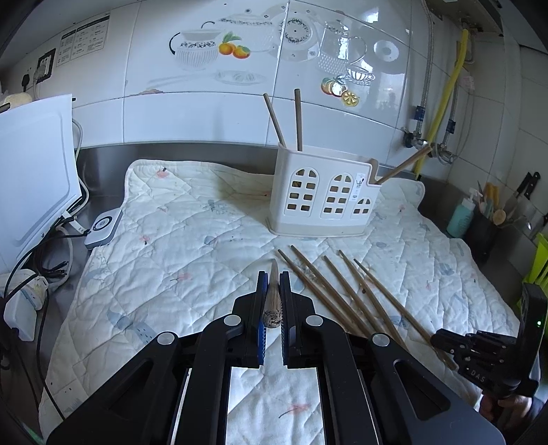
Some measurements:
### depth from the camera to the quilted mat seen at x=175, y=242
30.1 cm

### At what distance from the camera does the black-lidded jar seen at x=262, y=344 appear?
Not found

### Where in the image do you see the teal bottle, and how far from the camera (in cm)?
x=460, y=221, 46.1 cm

